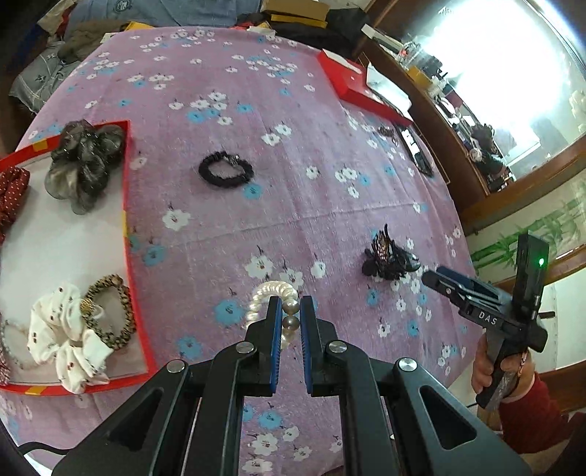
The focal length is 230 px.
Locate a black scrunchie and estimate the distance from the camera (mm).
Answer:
[226,170], 240 mm

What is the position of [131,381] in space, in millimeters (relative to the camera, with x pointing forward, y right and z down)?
(114, -121, 103)

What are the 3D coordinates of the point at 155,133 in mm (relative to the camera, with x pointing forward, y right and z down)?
(216, -168, -137)

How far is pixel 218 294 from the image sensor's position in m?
0.192

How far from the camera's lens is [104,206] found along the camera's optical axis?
0.163m

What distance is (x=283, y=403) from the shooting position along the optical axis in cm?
17.5

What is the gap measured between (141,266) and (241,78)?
1.143 ft

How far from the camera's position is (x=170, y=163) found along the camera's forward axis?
213 mm

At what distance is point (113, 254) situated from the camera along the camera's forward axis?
0.157 metres

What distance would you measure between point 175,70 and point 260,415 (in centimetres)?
50.3

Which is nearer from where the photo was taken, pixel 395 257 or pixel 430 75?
pixel 395 257

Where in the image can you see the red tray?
(126, 204)

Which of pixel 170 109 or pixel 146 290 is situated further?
pixel 170 109

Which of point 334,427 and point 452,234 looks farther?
point 452,234

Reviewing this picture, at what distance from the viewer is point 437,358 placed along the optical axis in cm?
27.6

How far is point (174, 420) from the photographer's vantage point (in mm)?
41

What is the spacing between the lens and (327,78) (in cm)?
43.8

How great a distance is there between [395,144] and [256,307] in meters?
0.483

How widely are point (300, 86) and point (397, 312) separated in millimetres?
438
